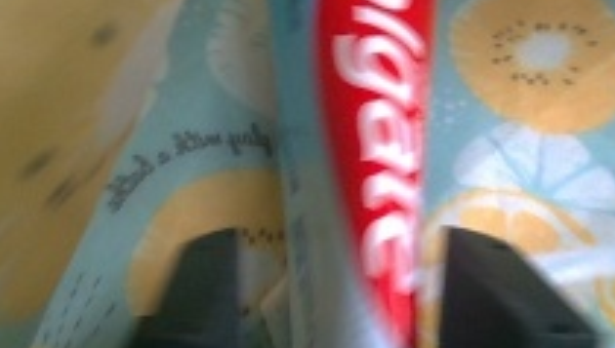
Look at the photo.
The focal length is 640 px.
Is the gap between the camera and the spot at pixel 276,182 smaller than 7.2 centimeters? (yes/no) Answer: no
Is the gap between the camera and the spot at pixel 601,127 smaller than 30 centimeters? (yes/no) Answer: yes
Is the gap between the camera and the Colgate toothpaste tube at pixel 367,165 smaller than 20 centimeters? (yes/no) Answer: yes
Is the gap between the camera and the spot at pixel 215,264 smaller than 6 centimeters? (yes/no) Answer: no
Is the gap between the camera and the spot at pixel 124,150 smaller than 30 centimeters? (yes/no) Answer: yes
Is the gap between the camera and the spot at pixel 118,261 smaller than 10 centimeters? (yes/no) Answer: no
